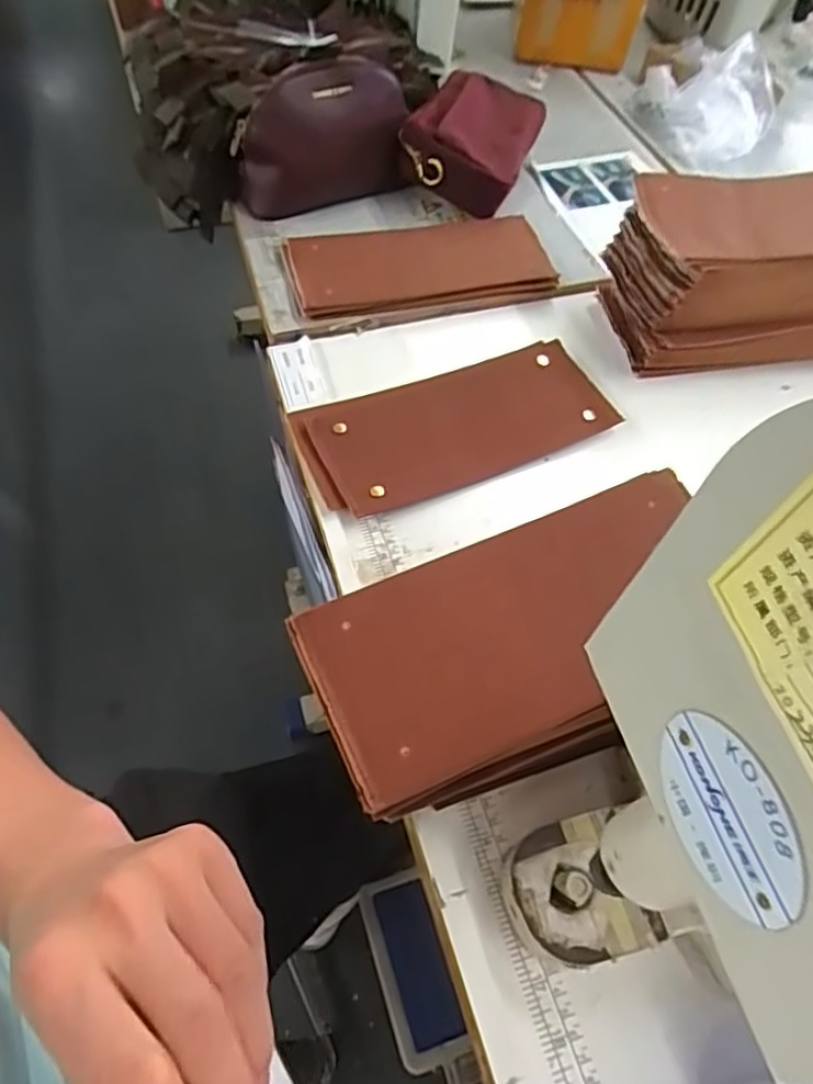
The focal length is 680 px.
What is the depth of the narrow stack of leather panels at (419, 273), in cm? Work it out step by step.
Edge pixels: (290, 280), (546, 252)
Physical size ~ 25.9 cm
Size in the image = sqrt((546 - 290)**2 + (280 - 252)**2) = 258 px
Depth = focal length * physical size / size in the image = 680 * 25.9 / 258 = 68.3 cm
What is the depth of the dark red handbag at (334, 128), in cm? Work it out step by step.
Edge pixels: (241, 138), (398, 138)
Physical size ~ 16.2 cm
Size in the image = 398 - 241 = 157 px
Depth = focal length * physical size / size in the image = 680 * 16.2 / 157 = 70.2 cm
